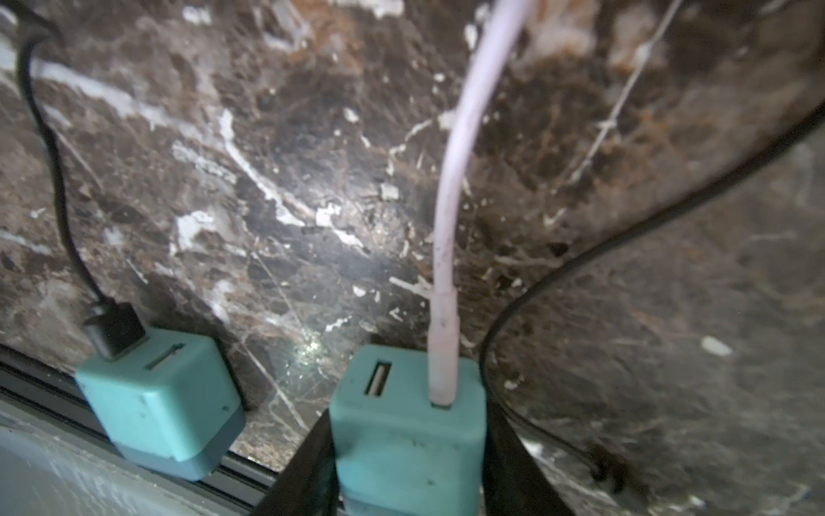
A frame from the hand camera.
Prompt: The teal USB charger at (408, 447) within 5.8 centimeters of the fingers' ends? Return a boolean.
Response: true

